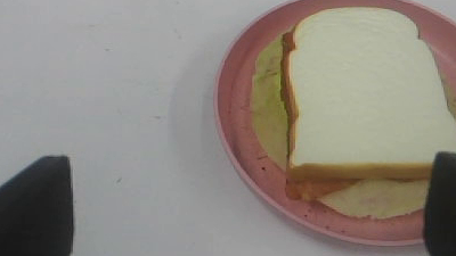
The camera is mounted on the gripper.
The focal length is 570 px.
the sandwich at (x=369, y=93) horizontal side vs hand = Right.
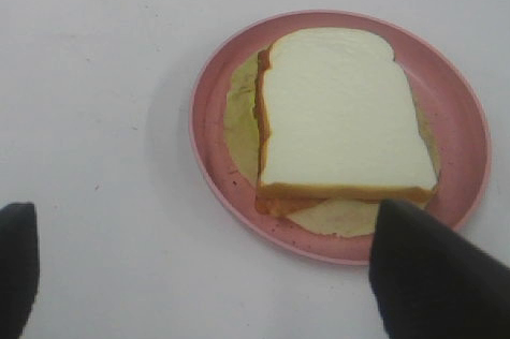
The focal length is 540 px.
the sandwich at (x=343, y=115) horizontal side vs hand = Right.
